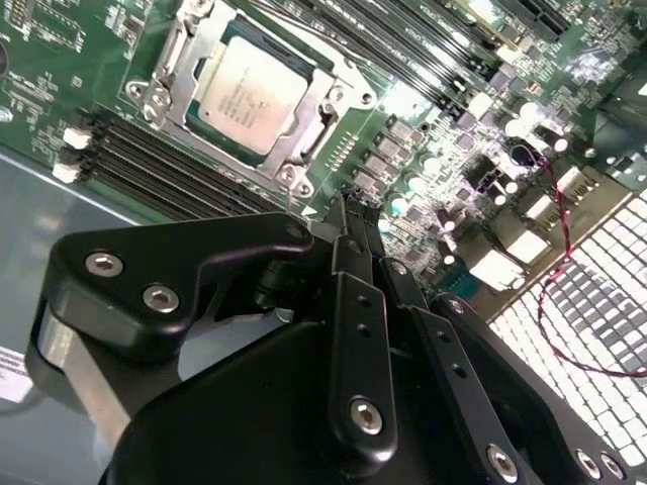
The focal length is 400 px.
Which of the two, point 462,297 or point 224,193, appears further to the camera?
point 462,297

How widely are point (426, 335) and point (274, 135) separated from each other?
0.13 meters

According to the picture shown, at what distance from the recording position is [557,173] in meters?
0.20

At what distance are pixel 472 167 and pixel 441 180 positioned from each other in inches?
0.66

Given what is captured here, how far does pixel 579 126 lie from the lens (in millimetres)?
194

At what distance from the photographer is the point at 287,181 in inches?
8.12

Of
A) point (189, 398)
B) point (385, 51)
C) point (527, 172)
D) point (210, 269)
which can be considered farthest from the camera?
point (527, 172)

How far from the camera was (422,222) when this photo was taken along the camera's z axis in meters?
0.22

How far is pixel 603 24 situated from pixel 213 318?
0.20 meters

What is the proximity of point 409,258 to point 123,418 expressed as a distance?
0.632 feet

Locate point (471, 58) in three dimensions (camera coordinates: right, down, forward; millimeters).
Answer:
(66, -80, 175)

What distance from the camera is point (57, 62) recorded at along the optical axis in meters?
0.18

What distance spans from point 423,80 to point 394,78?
0.01 m

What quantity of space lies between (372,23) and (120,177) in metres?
0.15

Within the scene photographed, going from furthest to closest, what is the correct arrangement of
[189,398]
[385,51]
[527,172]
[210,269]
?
[527,172]
[385,51]
[210,269]
[189,398]

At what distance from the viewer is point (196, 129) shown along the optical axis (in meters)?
0.20

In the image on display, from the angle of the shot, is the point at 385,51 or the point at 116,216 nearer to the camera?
the point at 385,51

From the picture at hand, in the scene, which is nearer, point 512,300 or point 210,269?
point 210,269

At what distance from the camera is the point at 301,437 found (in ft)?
0.21

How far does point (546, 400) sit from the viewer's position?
0.09m

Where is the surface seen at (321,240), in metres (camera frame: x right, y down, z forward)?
(0.000, 0.000, 0.125)

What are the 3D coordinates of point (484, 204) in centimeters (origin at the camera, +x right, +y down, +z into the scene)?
(8.8, -1.9, 21.7)

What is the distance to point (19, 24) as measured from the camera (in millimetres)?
175
